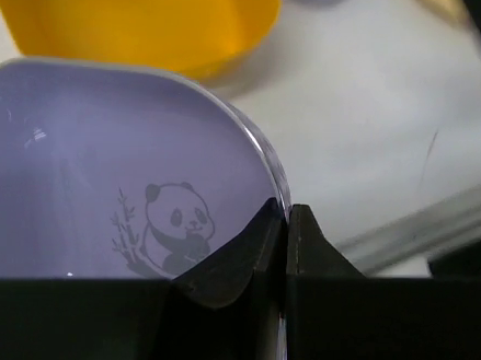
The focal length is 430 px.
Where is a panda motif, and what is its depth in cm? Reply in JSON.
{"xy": [179, 230], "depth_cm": 16.5}
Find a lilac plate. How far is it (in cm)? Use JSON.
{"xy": [105, 172], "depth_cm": 16.4}
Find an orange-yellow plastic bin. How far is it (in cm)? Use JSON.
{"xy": [198, 4], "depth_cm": 45.3}
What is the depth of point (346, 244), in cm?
47.5
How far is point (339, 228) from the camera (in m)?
0.474
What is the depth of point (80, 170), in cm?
16.6
